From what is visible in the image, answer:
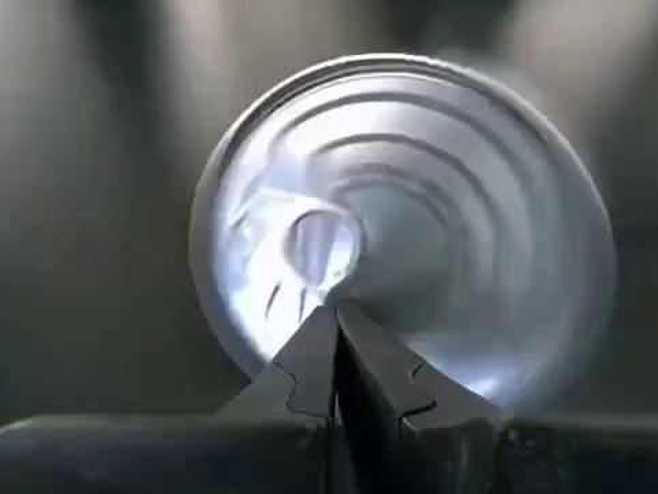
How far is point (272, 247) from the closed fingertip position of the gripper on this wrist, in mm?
26

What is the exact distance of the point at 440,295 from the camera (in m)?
0.114

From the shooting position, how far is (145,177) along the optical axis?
5.06 inches

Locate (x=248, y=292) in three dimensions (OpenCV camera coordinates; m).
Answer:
(-0.020, 0.012, 0.110)

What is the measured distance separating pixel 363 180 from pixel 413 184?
0.013 metres

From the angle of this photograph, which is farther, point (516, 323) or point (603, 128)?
point (603, 128)

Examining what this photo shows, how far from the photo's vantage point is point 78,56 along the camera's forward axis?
0.478 feet

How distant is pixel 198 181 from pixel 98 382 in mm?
61

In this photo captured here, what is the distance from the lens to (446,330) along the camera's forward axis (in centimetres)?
11.3

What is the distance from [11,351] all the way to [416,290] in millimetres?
102

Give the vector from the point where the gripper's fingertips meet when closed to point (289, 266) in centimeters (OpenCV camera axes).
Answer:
(-1.2, -1.5, 0.1)

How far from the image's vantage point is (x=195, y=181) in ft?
0.425

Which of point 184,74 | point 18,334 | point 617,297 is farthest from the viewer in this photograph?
point 184,74

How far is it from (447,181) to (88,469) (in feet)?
0.349

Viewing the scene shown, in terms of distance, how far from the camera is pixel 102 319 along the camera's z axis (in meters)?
0.109

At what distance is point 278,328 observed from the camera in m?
0.107

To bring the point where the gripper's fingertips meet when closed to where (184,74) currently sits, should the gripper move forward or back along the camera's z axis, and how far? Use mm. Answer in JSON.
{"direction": "forward", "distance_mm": 37}

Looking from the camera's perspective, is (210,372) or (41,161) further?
(41,161)

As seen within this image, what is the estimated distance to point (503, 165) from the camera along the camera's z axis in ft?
0.405

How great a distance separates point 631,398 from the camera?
115 millimetres

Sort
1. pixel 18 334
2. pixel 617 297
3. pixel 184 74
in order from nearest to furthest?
pixel 18 334, pixel 617 297, pixel 184 74

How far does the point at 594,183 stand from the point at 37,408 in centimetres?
16.9

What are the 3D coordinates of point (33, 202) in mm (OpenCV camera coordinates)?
(-85, -13, 121)

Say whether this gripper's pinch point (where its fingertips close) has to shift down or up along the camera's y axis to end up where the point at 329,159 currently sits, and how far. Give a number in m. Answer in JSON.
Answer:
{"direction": "up", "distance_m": 0.043}

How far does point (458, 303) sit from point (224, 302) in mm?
59

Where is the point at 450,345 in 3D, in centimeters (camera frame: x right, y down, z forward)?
(3.0, 2.4, 11.2)

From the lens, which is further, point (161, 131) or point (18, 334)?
point (161, 131)
